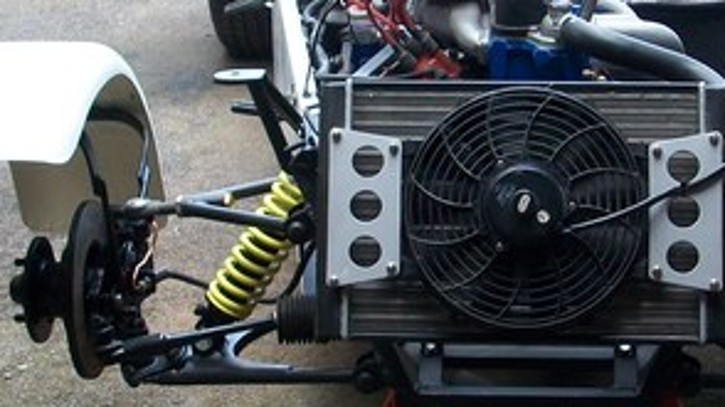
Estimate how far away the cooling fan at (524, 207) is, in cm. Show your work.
Edges: (524, 85), (524, 330)
Physical size ≈ 30.3 cm
Apparent size = 330 - 85 = 245 px
Focal length ≈ 1910 px
Depth = focal length × physical size / apparent size = 1910 × 30.3 / 245 = 236.2 cm
